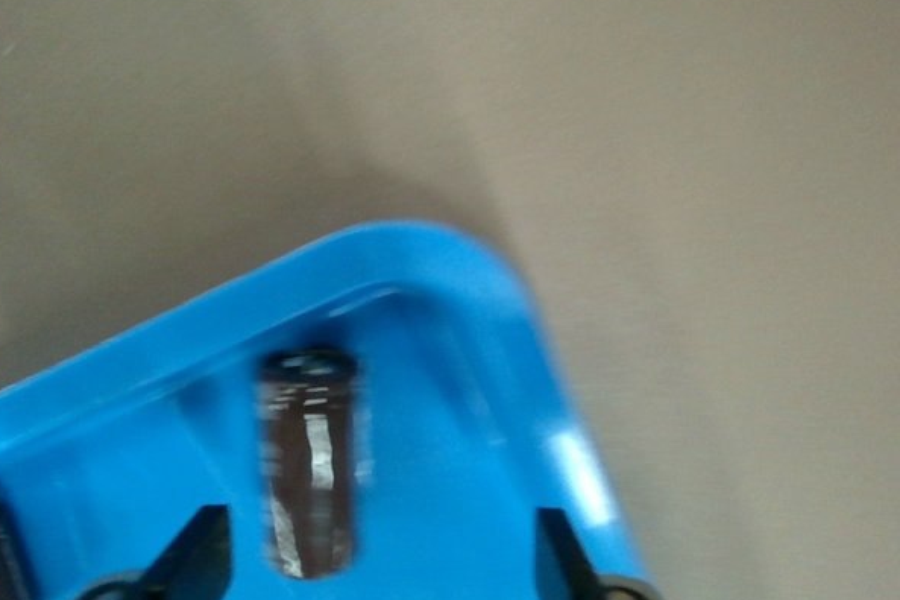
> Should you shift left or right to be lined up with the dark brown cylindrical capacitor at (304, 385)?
left
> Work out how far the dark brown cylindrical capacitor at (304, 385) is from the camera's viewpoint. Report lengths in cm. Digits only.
15.6
